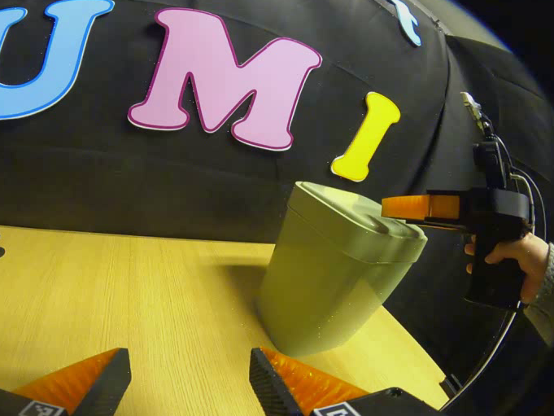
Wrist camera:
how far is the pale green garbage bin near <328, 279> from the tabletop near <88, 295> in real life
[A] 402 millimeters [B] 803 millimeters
[A] 402 millimeters
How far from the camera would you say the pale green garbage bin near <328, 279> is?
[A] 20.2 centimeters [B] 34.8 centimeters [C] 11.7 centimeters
[B] 34.8 centimeters
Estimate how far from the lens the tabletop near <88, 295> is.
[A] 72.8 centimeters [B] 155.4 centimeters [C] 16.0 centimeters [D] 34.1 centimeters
[D] 34.1 centimeters
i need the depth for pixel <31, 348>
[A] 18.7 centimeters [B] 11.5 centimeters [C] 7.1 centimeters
[A] 18.7 centimeters
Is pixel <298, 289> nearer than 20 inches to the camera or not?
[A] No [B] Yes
[B] Yes
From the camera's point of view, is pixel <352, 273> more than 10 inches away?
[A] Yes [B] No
[A] Yes
